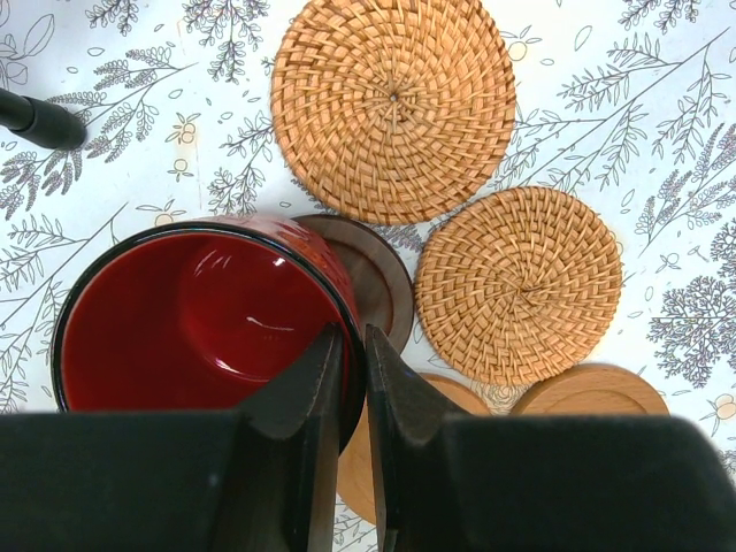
(1) How far to the side of the end effector does the orange-brown coaster at pixel (591, 388) lie? [mm] Answer in JSON. Positive means right.
Solution: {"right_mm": 118}
(2) Is my end effector aligned on the dark brown coaster at pixel (380, 276) inside 10 mm? Answer in JSON.
Solution: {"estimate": false}
(3) How far are the pincers' tips from the glossy red ceramic cup? [mm] Answer in JSON.
Solution: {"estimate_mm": 69}
(4) Looking down the gripper's axis, how far ahead of the tips is the orange-brown coaster at pixel (591, 388)? [mm] Answer in JSON.
Solution: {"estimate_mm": 21}
(5) distance camera the dark brown coaster at pixel (380, 276)
[mm] Answer in JSON.
Solution: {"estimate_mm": 211}
